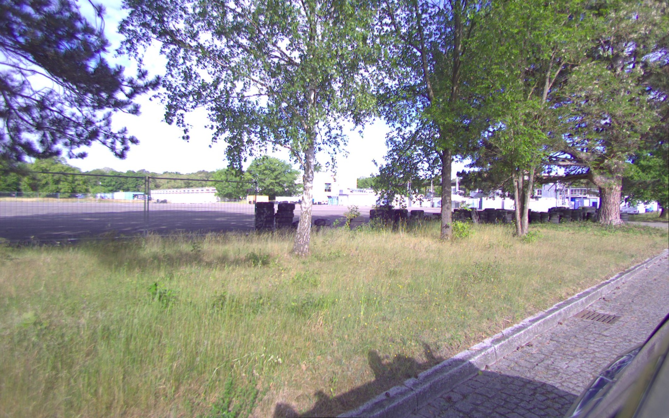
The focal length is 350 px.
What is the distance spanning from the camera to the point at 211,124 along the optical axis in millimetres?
7968

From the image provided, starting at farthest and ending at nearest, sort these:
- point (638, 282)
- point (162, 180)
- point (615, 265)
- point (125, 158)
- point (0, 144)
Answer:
point (162, 180)
point (125, 158)
point (615, 265)
point (638, 282)
point (0, 144)

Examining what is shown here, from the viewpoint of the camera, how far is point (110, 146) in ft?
26.6

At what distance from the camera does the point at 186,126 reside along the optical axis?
794cm

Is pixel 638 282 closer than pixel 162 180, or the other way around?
pixel 638 282

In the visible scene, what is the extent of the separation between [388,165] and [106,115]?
928 cm

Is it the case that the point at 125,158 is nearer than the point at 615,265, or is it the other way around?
the point at 615,265

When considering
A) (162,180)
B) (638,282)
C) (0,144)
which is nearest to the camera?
(0,144)

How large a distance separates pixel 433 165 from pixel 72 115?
9.99 metres

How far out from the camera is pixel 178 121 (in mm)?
8032

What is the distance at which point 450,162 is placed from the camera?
33.0 feet

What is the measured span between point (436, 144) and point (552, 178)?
15979 millimetres

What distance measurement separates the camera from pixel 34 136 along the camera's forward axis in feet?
23.6

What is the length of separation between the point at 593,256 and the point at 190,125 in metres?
10.2

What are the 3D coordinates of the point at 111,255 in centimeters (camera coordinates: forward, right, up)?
(593, -374, -84)

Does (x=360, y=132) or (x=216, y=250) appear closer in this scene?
(x=216, y=250)

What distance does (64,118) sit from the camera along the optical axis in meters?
7.38

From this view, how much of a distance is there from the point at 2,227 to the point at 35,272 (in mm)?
13375

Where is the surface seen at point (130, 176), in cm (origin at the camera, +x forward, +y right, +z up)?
(1060, -613, 85)

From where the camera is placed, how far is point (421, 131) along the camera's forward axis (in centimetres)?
1140

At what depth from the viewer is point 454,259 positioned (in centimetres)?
734

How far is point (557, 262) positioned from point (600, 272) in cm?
73

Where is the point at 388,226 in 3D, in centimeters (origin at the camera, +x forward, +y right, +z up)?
(1179, 199, -72)
